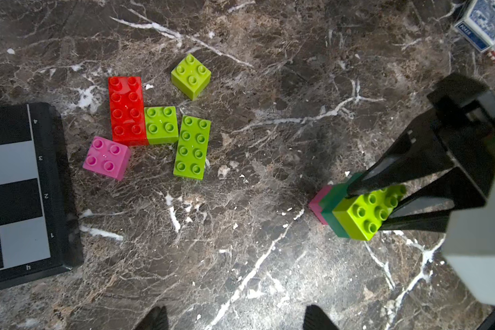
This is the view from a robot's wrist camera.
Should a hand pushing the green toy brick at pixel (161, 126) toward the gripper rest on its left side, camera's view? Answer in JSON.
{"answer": "yes"}
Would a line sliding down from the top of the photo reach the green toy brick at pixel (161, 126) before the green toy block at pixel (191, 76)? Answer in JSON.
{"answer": "no"}
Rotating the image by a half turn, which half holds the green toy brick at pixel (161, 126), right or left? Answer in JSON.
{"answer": "right"}
